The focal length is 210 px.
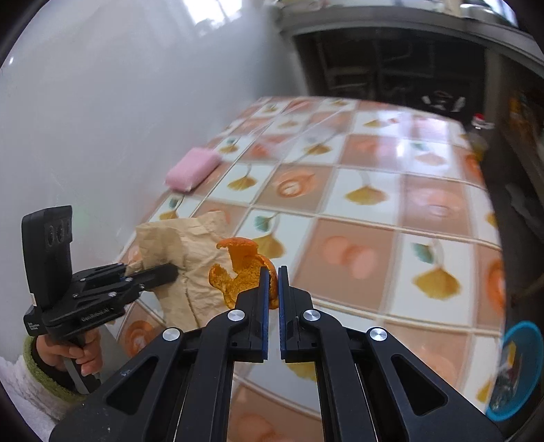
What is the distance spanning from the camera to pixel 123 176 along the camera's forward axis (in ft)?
1.132

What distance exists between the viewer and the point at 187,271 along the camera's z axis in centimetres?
18.1

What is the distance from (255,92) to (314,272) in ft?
2.385

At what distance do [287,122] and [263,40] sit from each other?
0.576 meters

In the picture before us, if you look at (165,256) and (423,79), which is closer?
(165,256)

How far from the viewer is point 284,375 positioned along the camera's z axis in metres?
0.144

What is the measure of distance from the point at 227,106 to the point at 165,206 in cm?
39.9

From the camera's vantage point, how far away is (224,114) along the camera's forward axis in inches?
22.54

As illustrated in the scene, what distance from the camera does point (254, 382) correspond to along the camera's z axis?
0.146 metres

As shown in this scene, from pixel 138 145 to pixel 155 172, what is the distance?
7.5 centimetres

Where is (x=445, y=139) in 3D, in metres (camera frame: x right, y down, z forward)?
(0.297, -0.142, 0.254)

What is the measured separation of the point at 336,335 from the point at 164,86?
0.545 metres

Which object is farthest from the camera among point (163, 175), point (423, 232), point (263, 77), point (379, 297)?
point (263, 77)

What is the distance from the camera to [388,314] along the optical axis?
0.150 m

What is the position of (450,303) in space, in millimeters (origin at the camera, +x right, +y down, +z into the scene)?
(159, 74, 129)

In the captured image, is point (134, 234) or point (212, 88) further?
point (212, 88)

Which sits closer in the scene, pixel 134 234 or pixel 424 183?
pixel 424 183

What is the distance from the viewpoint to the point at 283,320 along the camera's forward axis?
7.9cm

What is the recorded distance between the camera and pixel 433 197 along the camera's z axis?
7.99 inches

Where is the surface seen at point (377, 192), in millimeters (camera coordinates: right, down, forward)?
(130, -36, 239)

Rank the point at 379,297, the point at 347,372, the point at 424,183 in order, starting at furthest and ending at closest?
the point at 424,183 > the point at 379,297 > the point at 347,372

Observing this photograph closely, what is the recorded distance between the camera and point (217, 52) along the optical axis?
0.475m

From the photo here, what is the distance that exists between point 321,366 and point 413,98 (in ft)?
4.680
